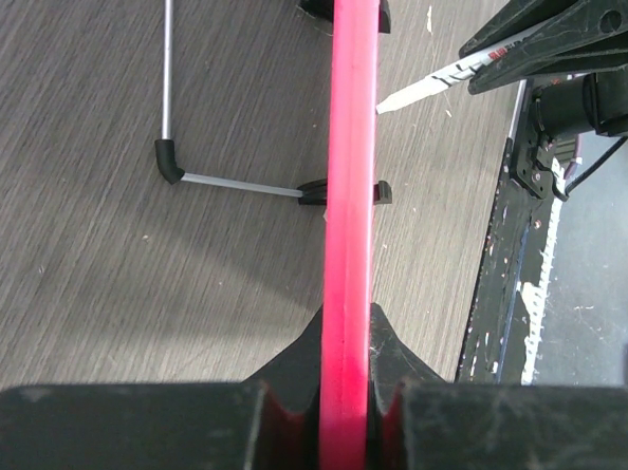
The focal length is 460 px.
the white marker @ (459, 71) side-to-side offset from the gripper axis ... right by 5.6 cm
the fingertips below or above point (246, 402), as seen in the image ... above
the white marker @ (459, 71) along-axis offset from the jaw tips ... 13.9 cm
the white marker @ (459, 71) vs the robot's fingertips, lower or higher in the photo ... higher
